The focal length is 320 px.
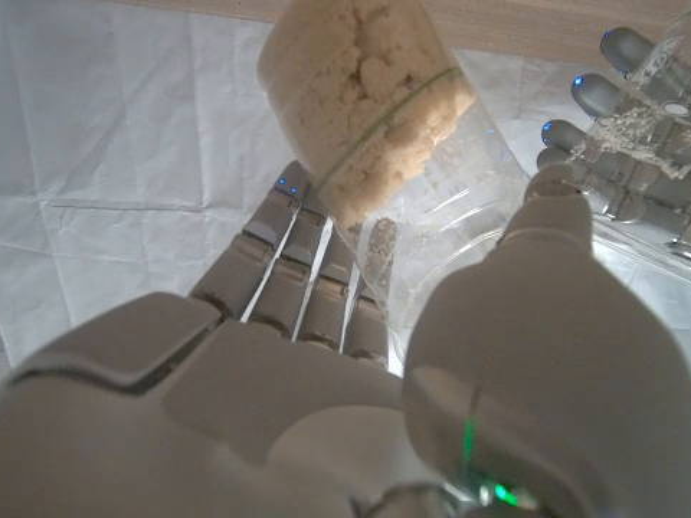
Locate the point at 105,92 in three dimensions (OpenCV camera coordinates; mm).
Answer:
(-354, -226, 471)

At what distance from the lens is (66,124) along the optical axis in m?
0.477

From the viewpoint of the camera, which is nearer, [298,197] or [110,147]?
[298,197]

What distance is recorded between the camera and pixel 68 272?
541 millimetres

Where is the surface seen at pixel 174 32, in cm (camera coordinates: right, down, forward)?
(-24.1, -29.5, 45.6)

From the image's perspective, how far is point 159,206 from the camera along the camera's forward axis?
0.522 m

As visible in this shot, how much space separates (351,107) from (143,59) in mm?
519

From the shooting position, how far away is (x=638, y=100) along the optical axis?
0.570ft

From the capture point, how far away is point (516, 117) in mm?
507

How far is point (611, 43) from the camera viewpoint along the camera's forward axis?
0.593 ft

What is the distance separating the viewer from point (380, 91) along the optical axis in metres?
0.094

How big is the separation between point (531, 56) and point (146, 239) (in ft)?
2.164

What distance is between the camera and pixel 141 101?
1.568 feet

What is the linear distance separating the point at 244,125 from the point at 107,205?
25.6 cm

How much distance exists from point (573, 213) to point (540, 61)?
538 mm

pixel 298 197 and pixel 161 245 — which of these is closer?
pixel 298 197

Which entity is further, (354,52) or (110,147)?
(110,147)

